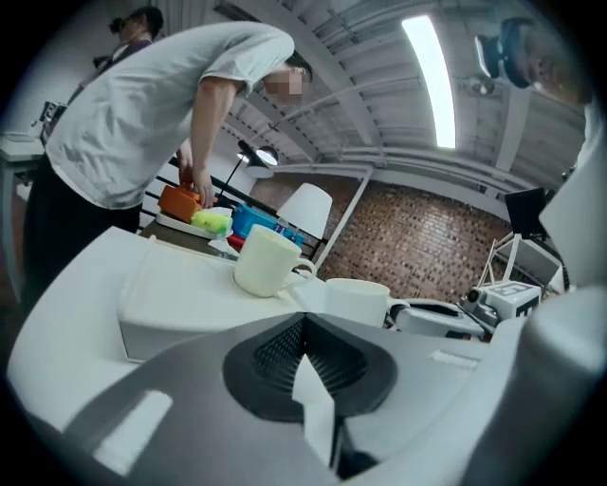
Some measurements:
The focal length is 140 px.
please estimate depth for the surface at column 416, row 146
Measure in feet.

Maybe 5.6 feet.

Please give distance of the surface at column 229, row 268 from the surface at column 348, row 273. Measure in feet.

Roughly 7.2 feet in a straight line.

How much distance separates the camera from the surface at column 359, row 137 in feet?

It's about 7.4 feet away.

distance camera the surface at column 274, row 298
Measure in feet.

It's roughly 0.7 feet from the lens.

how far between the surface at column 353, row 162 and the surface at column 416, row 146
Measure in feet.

Straight line: 4.1 feet.

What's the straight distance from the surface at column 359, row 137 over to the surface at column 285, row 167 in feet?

About 8.6 feet.

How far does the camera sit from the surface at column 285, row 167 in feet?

About 14.0 feet from the camera.

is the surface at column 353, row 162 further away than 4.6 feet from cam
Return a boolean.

true

